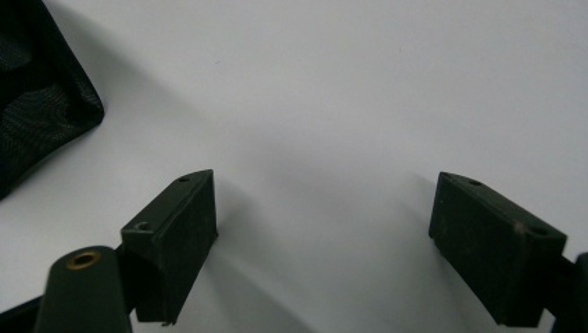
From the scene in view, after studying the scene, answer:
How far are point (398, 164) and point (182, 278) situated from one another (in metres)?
0.091

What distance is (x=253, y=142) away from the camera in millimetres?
128

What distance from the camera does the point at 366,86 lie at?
5.53 inches

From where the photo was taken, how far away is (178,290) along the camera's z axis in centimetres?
7.0

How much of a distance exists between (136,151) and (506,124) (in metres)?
0.160

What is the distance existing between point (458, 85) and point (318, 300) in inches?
4.52

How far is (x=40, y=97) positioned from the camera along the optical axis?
0.385 feet

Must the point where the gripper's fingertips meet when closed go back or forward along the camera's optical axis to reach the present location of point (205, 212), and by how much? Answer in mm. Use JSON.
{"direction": "back", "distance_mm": 25}

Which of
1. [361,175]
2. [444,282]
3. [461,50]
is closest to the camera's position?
[444,282]

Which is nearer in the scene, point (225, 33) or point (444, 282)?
point (444, 282)

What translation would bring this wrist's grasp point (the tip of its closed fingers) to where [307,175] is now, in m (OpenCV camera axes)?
(-0.003, -0.003, 0.011)

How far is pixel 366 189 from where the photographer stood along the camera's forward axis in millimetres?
122

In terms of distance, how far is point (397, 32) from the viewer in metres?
0.156

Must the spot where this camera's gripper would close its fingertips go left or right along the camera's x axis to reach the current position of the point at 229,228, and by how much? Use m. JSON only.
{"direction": "left", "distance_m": 0.030}

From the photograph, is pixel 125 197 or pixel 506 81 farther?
pixel 506 81

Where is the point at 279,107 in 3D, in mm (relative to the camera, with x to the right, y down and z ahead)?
(-6, -26, 135)

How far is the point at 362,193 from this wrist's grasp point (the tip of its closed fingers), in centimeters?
2.1

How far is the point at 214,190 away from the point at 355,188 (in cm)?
5.7

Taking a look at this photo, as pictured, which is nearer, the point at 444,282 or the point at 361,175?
the point at 444,282

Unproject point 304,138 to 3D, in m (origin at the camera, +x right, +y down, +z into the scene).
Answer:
(0.005, -0.012, 0.129)

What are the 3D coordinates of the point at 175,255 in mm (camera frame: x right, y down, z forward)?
(-27, 20, 68)

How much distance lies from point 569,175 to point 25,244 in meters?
0.199

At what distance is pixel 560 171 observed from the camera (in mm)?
123

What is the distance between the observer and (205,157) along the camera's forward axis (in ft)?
0.354

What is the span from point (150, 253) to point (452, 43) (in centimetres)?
16.3

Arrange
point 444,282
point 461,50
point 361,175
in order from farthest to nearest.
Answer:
1. point 461,50
2. point 361,175
3. point 444,282

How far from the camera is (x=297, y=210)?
0.119m
